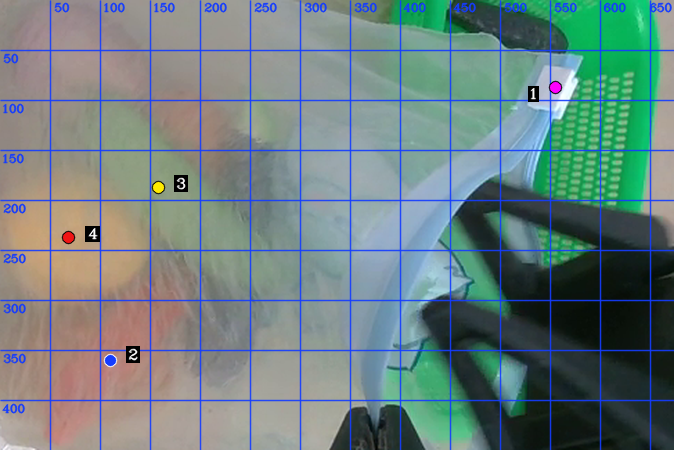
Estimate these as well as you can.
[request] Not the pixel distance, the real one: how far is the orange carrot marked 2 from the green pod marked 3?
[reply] 107 mm
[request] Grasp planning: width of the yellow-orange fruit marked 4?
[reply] 68 mm
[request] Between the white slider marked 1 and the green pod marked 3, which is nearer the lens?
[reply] The white slider
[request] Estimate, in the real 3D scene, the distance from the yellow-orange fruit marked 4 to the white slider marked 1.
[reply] 268 mm
